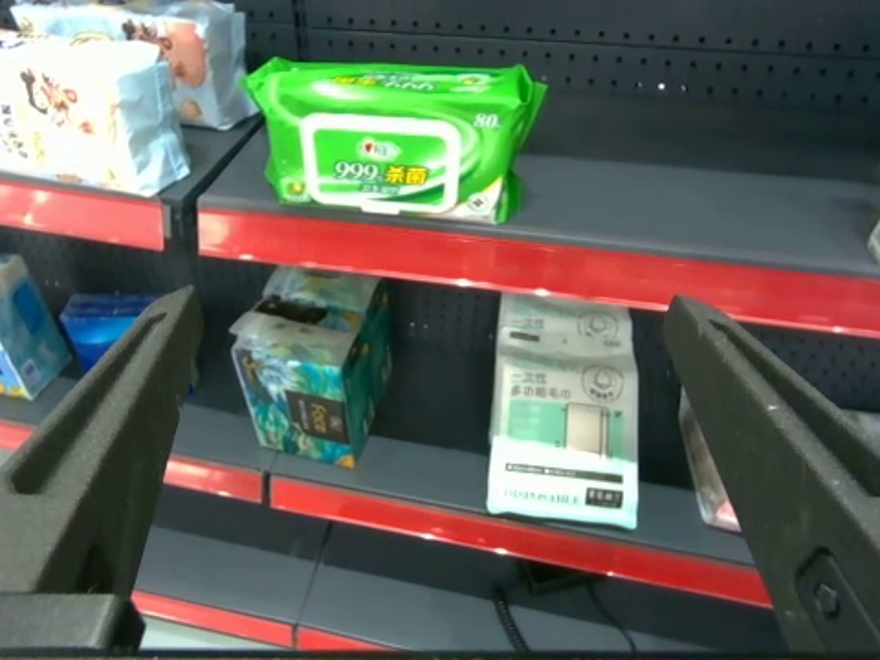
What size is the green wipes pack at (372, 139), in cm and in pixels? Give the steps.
Real size ≈ 17.8 cm
Edges: (270, 136), (521, 144)
Size in pixels = √((521 - 270)² + (144 - 136)²) = 251 px
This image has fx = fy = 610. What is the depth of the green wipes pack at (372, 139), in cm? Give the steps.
Distance = focal length × real size / size in pixels = 610 × 17.8 / 251 = 43.3 cm
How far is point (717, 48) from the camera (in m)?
0.589
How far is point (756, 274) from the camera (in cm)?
42.6
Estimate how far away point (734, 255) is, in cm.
42.7
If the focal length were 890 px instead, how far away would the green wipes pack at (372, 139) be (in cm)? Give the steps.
Distance = focal length × real size / size in pixels = 890 × 17.8 / 251 = 63.1 cm
